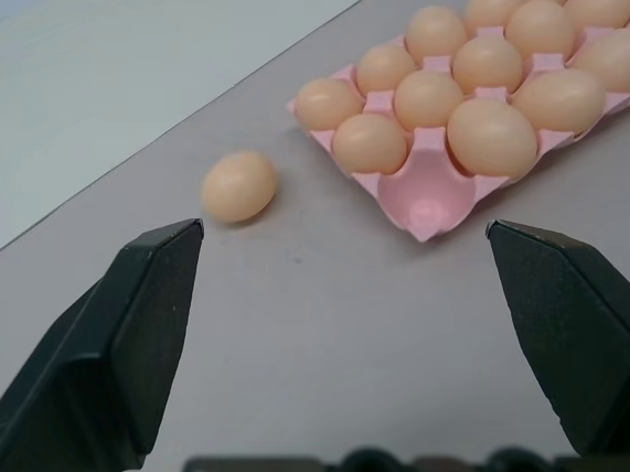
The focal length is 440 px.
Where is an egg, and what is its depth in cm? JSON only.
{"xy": [492, 138], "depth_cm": 21.5}
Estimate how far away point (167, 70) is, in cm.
38.4
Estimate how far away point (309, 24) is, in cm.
38.5
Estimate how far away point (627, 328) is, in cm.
6.1
